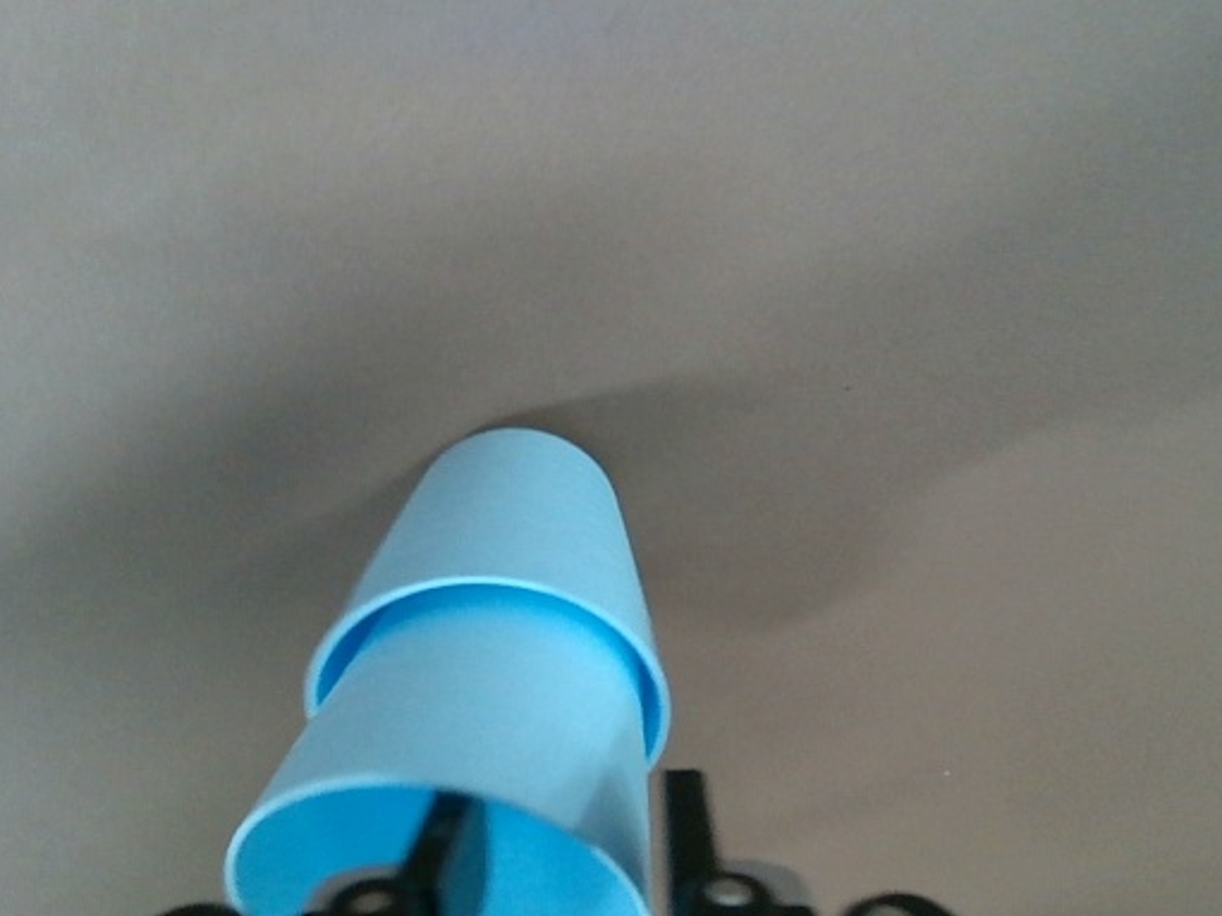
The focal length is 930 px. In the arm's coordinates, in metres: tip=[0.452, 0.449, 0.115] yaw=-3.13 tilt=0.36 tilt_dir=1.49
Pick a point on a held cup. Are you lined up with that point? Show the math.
Held cup: pixel (491, 795)
Spot straight below the gripper: (605, 501)
Offset right in the image ≈ -0.010 m
Offset up in the image ≈ 0.024 m, after correcting for the viewing angle (in raw pixels, the point is below the landing spot)
Image right, in the arm's axes = (cos(yaw), sin(yaw)) = (cos(-3.13), sin(-3.13)) = (-1.000, -0.012)
Image up, in the arm's axes = (-sin(yaw), cos(yaw)) = (0.012, -1.000)
Move = offset right × image right + offset up × image up = -0.010 × (-1.000, -0.012) + 0.024 × (0.012, -1.000) = (0.010, -0.024) m
Target = tip + move = (0.452, 0.449) + (0.010, -0.024) = (0.462, 0.425) m
Length of the move = √(0.010² + (-0.024)²) = 0.026 m
Lined up (within 0.02 m)? 0.026 ≥ 0.02, so no
